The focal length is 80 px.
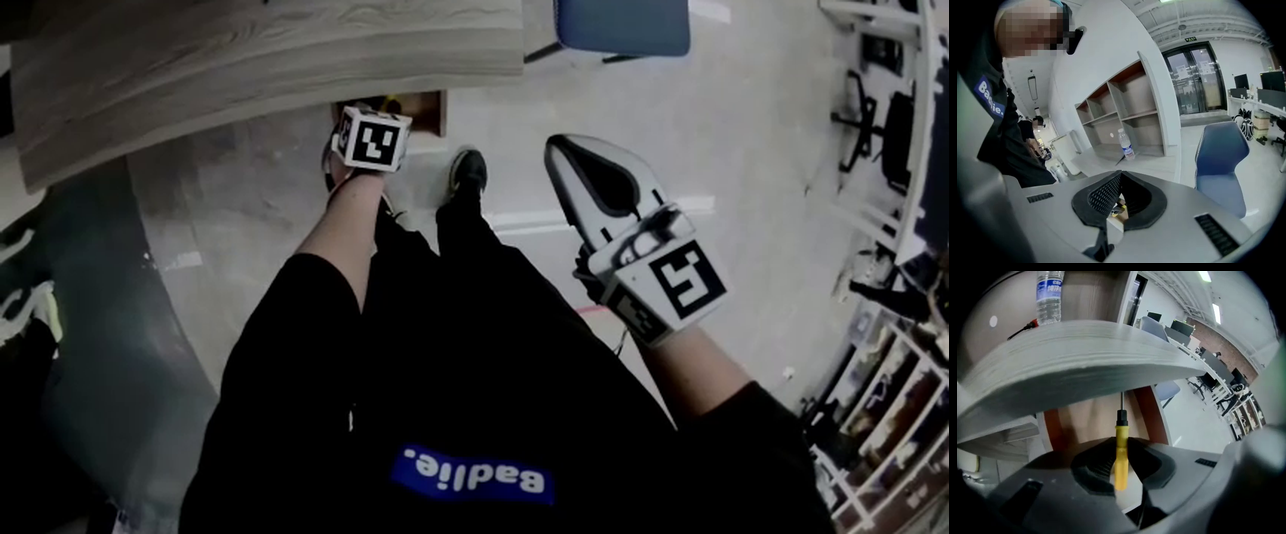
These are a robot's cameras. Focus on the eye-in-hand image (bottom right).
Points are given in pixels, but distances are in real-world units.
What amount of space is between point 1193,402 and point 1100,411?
2.010m

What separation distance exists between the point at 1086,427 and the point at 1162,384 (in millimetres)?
622

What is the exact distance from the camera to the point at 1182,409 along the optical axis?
3.663 feet

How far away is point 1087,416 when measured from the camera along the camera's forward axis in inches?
5.46

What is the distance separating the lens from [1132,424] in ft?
0.561

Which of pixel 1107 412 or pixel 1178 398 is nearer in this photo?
pixel 1107 412

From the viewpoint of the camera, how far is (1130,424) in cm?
16.8

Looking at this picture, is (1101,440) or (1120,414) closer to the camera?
(1101,440)

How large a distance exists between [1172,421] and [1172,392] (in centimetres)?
59.5

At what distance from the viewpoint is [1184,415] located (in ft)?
3.481

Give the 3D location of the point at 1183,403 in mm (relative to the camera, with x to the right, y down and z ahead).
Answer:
(1131, 34, 1211)

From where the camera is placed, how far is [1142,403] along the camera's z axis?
0.585 ft

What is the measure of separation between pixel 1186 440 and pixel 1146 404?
1180 mm

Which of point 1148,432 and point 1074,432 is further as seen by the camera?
point 1148,432

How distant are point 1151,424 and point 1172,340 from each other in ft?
7.726

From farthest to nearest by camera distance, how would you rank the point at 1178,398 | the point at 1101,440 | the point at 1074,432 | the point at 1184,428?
the point at 1178,398
the point at 1184,428
the point at 1074,432
the point at 1101,440

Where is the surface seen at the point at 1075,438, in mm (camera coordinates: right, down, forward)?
(-82, 65, 119)

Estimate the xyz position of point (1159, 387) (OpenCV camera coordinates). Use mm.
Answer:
(287, -116, 550)

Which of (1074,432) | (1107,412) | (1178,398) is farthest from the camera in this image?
(1178,398)

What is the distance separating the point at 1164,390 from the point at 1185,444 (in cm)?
87.4

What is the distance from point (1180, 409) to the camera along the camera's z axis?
3.629 feet

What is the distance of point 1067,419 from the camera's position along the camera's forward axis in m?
0.122

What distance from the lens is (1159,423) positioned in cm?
14.7
